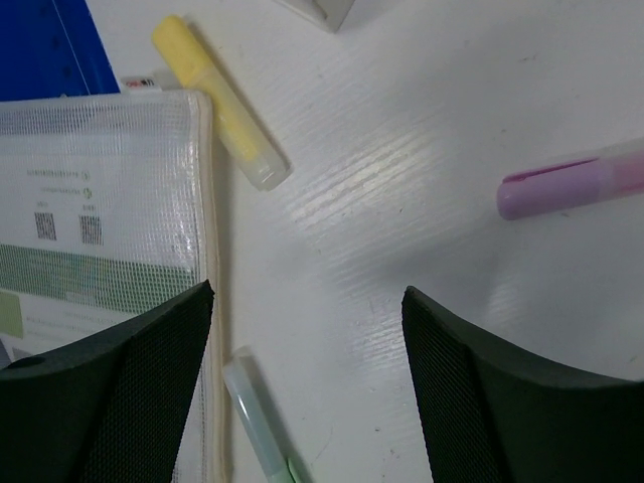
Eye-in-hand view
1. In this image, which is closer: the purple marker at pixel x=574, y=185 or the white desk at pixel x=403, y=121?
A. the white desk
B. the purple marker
B. the purple marker
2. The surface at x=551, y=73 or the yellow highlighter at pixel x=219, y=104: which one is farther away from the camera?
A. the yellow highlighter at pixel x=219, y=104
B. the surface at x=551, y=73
A. the yellow highlighter at pixel x=219, y=104
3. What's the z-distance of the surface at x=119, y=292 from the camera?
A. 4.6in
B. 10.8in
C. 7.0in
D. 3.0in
B. 10.8in
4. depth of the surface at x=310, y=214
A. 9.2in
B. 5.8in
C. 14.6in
A. 9.2in
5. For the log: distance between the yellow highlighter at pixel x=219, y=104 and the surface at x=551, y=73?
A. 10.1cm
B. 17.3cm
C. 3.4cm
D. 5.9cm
B. 17.3cm
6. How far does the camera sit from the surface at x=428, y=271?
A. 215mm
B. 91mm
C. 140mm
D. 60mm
A. 215mm
